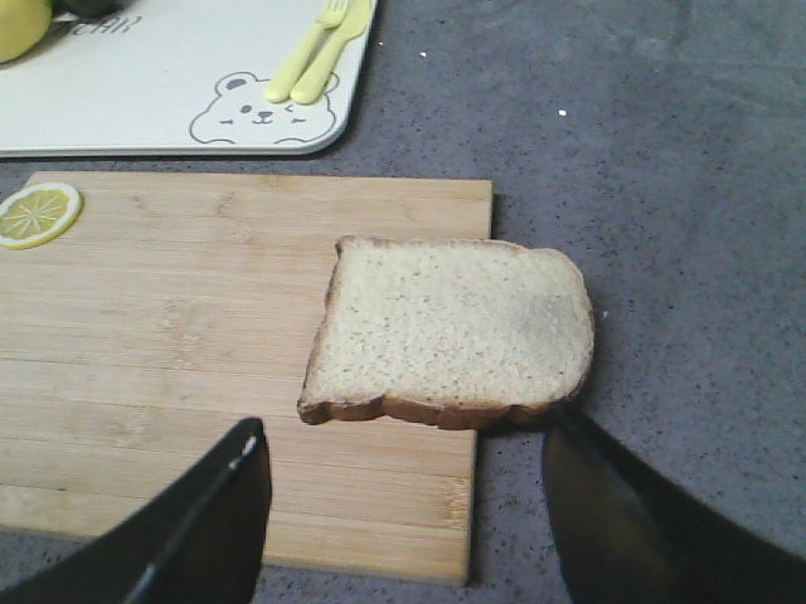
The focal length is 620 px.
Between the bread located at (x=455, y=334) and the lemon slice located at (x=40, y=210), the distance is 291 millimetres.
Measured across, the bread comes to 135 millimetres.
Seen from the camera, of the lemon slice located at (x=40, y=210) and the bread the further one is the lemon slice.
